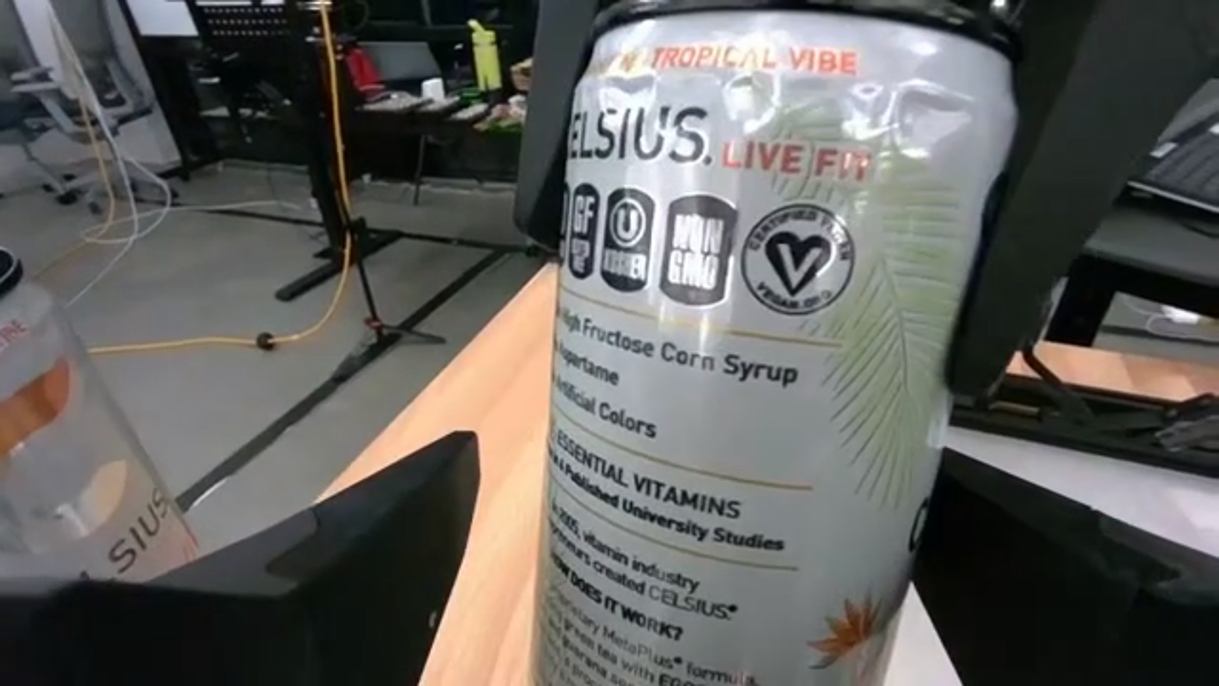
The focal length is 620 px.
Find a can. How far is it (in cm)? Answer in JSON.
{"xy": [789, 141], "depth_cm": 6.0}
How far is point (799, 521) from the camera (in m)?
0.071
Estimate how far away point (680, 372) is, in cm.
6.9
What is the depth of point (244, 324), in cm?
242.5
